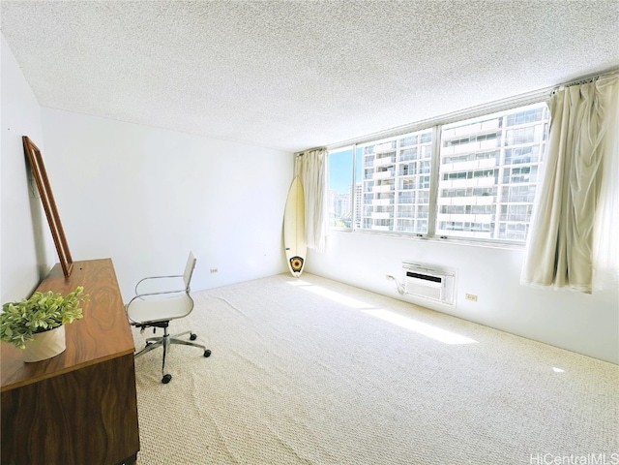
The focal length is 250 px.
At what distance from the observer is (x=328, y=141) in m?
4.20

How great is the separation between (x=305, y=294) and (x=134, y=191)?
2.73 meters

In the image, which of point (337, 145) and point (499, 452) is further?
point (337, 145)

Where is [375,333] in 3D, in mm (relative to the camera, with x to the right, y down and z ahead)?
(709, 1082, 2721)

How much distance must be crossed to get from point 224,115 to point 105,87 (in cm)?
108

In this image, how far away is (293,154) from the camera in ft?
16.4

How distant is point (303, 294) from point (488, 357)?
7.69 feet

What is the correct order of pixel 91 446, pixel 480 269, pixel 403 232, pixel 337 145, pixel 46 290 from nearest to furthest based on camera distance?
1. pixel 91 446
2. pixel 46 290
3. pixel 480 269
4. pixel 403 232
5. pixel 337 145

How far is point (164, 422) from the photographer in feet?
5.15

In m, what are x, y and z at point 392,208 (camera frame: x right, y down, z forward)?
(1.22, -0.35, 3.76)

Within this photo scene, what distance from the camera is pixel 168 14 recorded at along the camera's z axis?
141 cm

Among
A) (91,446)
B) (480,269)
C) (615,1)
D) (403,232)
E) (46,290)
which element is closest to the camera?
(91,446)

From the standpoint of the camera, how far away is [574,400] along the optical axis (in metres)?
1.78

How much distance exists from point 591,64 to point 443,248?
1.96m

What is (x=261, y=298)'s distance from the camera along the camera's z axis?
3.67 meters

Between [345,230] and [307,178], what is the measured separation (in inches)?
47.9

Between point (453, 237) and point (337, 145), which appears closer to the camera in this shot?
point (453, 237)

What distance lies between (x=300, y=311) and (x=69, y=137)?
11.0 ft

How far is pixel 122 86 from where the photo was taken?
89.3 inches

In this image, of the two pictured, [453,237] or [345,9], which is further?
[453,237]

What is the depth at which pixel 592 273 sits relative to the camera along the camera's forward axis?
2107mm

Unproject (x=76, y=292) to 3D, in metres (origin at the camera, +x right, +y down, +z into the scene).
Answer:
(-1.07, 0.27, 1.17)

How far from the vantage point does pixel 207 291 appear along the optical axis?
3977 mm
